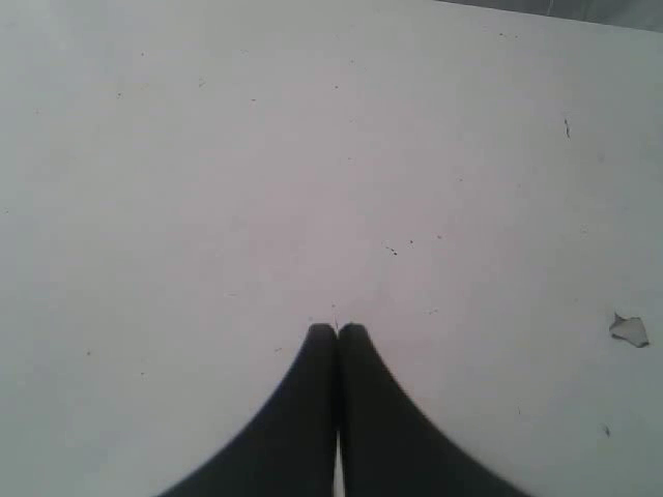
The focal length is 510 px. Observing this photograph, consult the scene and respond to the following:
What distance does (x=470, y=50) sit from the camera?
21.44 inches

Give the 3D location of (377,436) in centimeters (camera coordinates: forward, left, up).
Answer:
(7.3, -0.7, -3.0)

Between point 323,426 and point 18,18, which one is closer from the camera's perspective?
point 323,426

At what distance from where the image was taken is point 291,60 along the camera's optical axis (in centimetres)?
50.7

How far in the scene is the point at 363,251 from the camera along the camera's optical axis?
318 millimetres

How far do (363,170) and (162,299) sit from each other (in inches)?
6.83

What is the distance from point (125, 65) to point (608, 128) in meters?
0.44

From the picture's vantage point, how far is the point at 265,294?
0.29 m

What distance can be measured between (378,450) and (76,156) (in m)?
0.37

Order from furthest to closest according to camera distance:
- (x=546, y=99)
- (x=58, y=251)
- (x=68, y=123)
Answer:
(x=546, y=99)
(x=68, y=123)
(x=58, y=251)

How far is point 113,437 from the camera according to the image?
0.746ft

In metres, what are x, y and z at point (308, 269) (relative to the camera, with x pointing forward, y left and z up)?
(0.304, 0.013, -0.026)

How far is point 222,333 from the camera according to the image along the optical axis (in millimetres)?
269

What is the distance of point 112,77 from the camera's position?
18.36 inches

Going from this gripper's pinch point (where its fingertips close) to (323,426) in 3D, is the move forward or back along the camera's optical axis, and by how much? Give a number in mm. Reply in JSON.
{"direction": "back", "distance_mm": 43}

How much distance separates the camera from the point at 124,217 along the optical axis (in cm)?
33.0

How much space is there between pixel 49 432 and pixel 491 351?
214 mm

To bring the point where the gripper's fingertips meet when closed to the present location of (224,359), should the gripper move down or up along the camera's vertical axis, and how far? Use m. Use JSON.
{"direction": "down", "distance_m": 0.036}

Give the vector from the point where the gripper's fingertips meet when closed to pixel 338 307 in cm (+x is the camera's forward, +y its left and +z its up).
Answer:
(16.5, -0.3, -1.4)

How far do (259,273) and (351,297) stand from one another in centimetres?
5.6

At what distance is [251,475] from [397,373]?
7.96 inches

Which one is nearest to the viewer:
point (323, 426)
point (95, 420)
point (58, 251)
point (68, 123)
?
point (323, 426)

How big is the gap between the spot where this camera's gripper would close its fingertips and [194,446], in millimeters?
139

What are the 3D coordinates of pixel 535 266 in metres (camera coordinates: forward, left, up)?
(0.316, -0.126, -0.025)

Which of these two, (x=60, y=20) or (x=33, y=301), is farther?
(x=60, y=20)

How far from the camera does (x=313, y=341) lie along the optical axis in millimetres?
105

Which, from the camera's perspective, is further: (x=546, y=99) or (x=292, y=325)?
(x=546, y=99)
